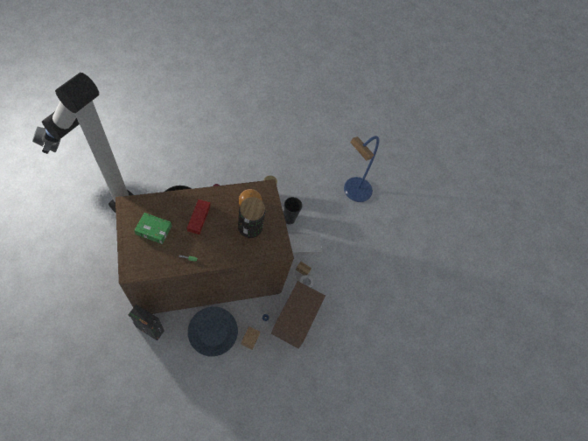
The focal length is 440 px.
From the camera's viewpoint, the closer of the jar at (251, 217) and the plate at (213, 331) is the jar.
The distance from the camera to the point at (143, 73) is 201 centimeters.
The depth of the box at (153, 227) is 127 centimeters.
The point at (288, 302) lies at roughly 149 centimeters from the camera.
From the jar at (251, 217) to the point at (207, 341) it is 52 centimeters.
In the real scene, the box at (153, 227) and the plate at (213, 331) are separated by 44 centimeters, point to point.
The image puts the point at (196, 350) at a depth of 144 centimeters.
